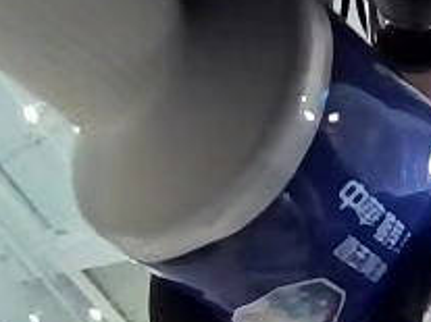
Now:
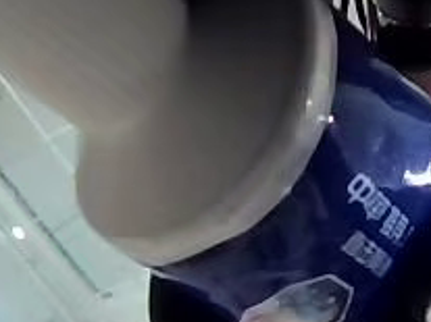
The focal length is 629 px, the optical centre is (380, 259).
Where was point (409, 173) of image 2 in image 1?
moved
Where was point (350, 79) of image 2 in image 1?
on the gripper
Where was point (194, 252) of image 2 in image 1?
on the gripper
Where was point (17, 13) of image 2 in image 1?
on the gripper
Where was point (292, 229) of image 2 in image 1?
on the gripper
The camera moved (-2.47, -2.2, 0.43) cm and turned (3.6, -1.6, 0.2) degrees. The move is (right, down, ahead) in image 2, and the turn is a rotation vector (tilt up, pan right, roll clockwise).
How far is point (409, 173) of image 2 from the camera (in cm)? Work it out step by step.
In image 1: it moved, so can't triangulate
Depth ≈ 8.6 cm
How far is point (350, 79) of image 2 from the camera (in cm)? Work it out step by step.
In image 1: it moves with the camera, so can't triangulate
Depth ≈ 8.3 cm
